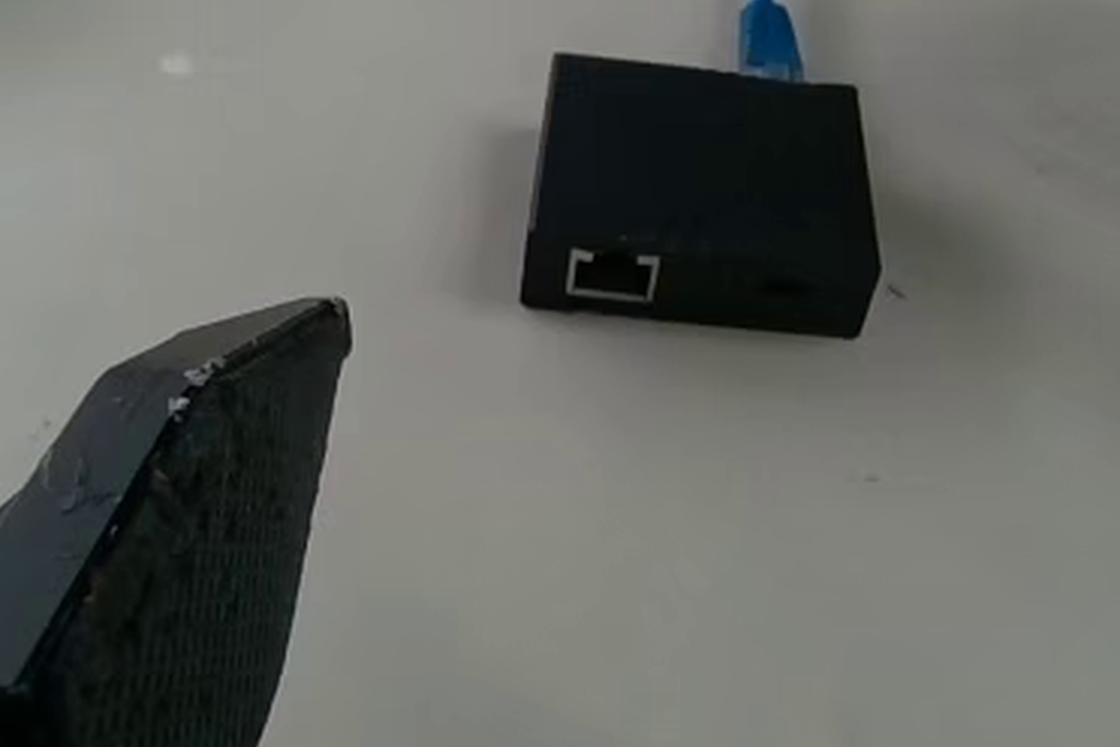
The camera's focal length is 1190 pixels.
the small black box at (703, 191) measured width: 5.4 cm
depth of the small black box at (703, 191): 19.0 cm
